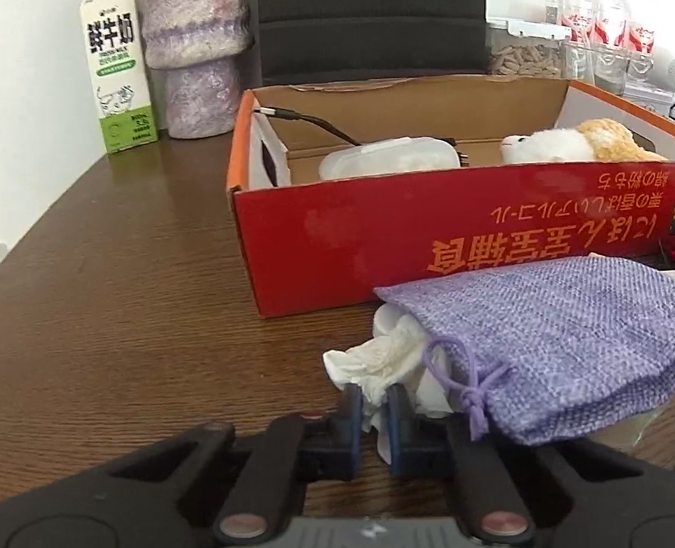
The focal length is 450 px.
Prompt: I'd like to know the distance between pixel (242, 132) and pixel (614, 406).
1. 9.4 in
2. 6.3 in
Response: 1.

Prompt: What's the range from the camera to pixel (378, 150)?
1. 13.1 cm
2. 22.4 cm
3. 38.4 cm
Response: 2.

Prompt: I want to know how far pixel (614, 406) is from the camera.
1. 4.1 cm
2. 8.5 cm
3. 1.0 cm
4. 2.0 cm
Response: 2.

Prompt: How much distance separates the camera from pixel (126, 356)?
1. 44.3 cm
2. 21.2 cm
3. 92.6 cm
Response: 2.

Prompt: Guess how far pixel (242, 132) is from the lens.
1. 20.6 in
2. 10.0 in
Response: 2.

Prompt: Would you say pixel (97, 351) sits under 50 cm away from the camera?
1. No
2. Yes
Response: 2.

